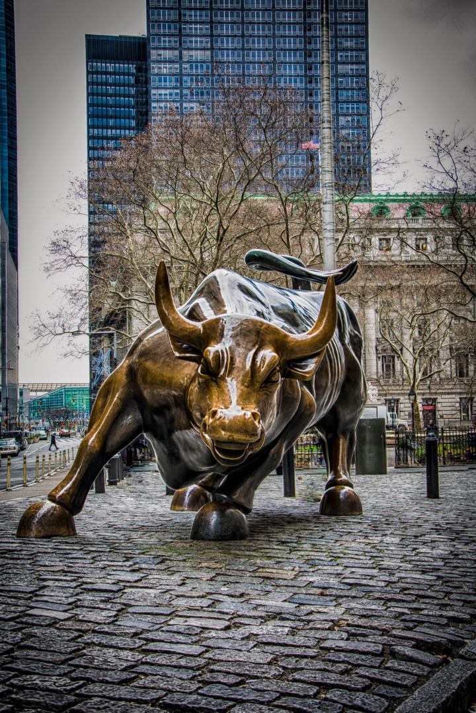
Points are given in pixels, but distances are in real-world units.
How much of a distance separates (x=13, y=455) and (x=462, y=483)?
31871 millimetres

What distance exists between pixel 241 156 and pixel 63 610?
18.1 metres

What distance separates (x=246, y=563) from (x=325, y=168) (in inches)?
490

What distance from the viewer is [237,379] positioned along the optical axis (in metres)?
4.11

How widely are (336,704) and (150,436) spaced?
3310mm

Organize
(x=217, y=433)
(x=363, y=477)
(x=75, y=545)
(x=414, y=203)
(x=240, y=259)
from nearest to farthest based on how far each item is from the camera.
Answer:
(x=217, y=433) → (x=75, y=545) → (x=363, y=477) → (x=240, y=259) → (x=414, y=203)

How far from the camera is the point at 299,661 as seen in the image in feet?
8.56

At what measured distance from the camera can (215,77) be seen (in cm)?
2445

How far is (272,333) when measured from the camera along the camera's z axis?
4.41 m

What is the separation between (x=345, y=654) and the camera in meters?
2.70

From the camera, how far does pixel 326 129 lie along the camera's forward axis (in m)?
15.0

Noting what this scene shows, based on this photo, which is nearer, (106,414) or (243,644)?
(243,644)

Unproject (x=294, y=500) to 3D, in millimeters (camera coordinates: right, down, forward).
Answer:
(789, 2017, 8836)

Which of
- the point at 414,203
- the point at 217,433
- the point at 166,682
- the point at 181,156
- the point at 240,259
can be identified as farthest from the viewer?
the point at 414,203

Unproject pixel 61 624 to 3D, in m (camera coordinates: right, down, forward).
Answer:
(-0.85, 1.30, 3.05)

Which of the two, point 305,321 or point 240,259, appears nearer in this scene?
point 305,321

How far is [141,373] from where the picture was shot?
5109 mm

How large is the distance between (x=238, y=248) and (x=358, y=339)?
1569cm

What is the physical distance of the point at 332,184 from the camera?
15070 millimetres

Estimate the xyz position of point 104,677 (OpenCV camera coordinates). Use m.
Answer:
(-0.51, 1.23, 2.41)

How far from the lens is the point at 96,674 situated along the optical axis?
96.2 inches

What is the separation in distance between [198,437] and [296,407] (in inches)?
36.5

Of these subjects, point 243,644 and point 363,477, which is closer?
point 243,644
